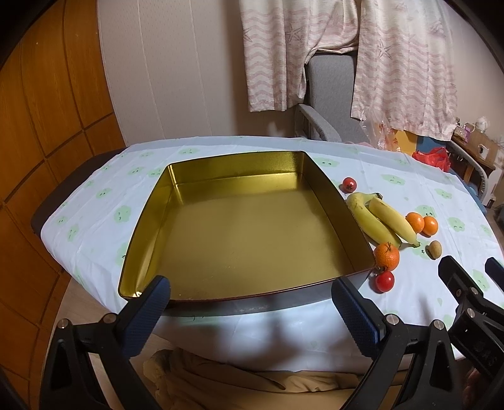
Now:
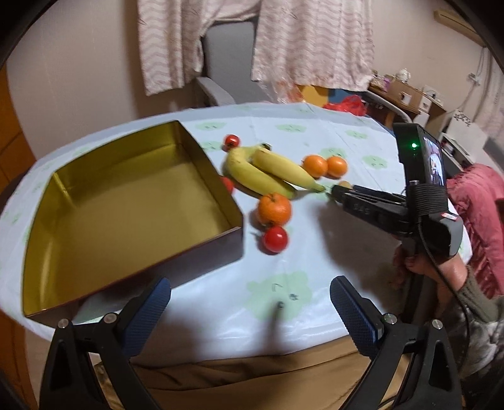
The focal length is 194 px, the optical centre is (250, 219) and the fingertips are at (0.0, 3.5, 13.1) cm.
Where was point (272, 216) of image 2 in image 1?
[387, 262]
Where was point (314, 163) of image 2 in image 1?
[414, 220]
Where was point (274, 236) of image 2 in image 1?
[386, 279]
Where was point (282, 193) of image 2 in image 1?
[393, 243]
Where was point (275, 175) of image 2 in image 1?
[389, 227]
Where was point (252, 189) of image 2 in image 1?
[370, 235]
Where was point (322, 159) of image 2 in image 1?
[421, 217]
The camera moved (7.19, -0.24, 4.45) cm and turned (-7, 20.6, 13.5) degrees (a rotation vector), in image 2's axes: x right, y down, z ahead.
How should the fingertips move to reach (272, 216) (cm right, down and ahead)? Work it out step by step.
Match in image 1: (387, 262)
Lens distortion: too large to triangulate
Depth by eye ≈ 19.6 cm
Right of the camera = (x - centre x) * depth / focal length = (272 - 250) * 19.6 / 194 = 2.2 cm
Down from the camera = (y - centre y) * depth / focal length = (216 - 219) * 19.6 / 194 = -0.3 cm
From the fingertips = (right, down, depth) - fingertips = (2.2, -0.3, 19.6) - (0.0, 3.5, 13.1) = (2.2, -3.8, 6.5) cm
Would the fingertips close on that exact spot? no
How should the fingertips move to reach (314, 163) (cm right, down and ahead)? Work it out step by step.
Match in image 1: (414, 220)
Lens distortion: too large to triangulate
Depth by eye ≈ 26.8 cm
Right of the camera ≈ 9.5 cm
Down from the camera ≈ -8.3 cm
From the fingertips = (right, down, depth) - fingertips = (9.5, -8.3, 26.8) - (0.0, 3.5, 13.1) = (9.5, -11.8, 13.7) cm
Would the fingertips close on that exact spot? no
